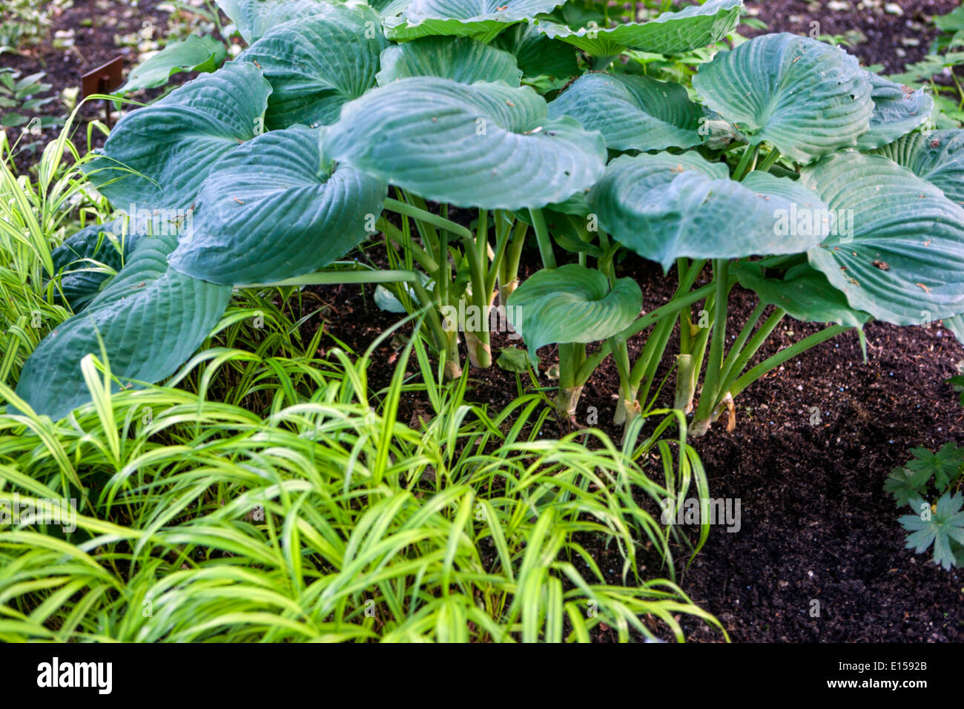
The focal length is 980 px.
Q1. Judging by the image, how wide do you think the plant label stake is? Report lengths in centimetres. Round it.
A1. About 6 centimeters

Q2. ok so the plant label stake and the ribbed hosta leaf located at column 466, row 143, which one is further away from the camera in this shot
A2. The plant label stake

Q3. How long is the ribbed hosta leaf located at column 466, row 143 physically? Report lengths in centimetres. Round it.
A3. About 27 centimeters

